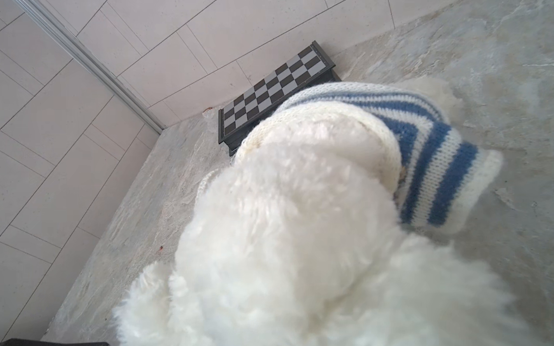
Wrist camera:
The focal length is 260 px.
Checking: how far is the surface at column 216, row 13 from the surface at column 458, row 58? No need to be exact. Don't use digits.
Forty-six centimetres.
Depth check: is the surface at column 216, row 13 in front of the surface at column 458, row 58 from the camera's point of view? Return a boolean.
False
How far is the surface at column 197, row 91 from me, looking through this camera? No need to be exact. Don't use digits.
Seventy-four centimetres.
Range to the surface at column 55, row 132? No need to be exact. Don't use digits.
Sixty-four centimetres.
